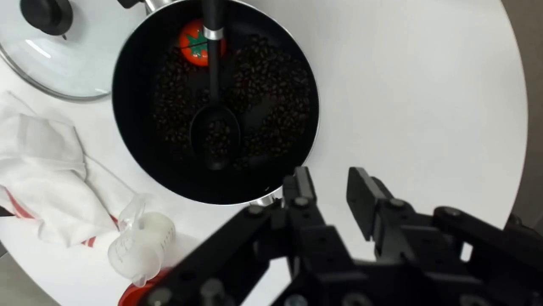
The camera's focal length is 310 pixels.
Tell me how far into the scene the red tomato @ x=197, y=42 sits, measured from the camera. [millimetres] 389 mm
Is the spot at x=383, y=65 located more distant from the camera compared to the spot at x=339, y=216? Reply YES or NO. NO
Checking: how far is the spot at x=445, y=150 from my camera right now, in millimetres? 465 mm
